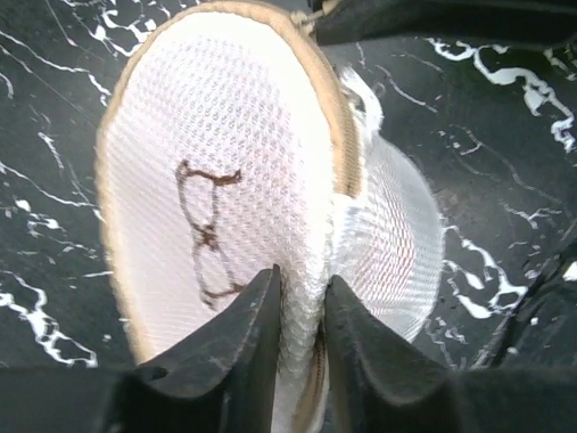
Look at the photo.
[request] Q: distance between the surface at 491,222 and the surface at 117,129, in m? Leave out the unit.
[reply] 0.258
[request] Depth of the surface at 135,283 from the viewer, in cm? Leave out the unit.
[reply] 21.6
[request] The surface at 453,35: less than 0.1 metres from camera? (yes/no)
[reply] No
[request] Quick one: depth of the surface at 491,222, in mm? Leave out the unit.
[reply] 343
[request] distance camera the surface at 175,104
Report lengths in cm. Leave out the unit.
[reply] 17.4
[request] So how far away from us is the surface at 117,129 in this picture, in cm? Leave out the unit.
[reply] 20.2
